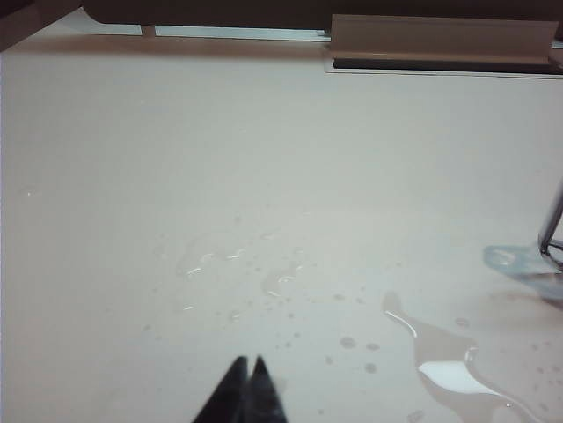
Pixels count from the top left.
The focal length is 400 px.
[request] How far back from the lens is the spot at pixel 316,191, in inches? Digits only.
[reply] 14.0
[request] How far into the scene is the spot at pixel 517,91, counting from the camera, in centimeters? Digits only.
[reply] 55.8
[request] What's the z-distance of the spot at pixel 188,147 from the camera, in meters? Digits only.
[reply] 0.410
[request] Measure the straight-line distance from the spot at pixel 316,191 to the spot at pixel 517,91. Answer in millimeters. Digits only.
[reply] 386
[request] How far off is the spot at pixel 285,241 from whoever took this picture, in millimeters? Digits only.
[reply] 305
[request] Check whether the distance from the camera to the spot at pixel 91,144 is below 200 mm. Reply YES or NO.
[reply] NO
